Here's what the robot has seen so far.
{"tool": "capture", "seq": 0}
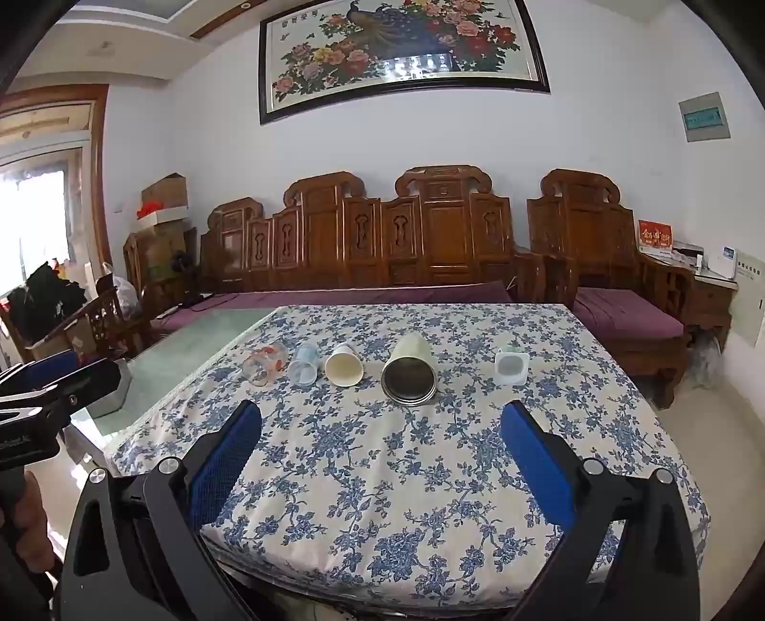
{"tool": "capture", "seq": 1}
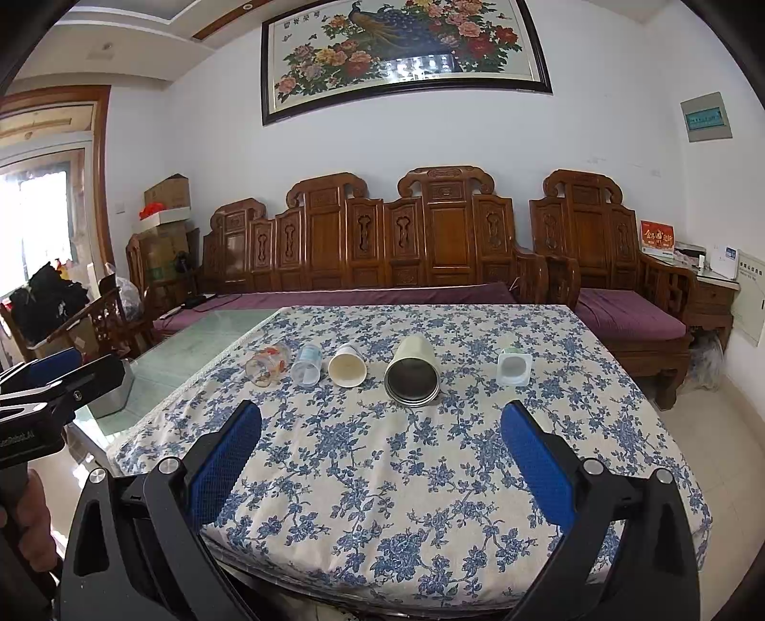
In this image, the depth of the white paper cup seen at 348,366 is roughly 54.2 centimeters.
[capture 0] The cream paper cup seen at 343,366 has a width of 7.4 centimeters.
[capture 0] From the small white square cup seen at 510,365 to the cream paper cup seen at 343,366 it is 30.7 centimeters.
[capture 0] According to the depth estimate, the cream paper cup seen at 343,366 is 54.1 centimeters from the camera.
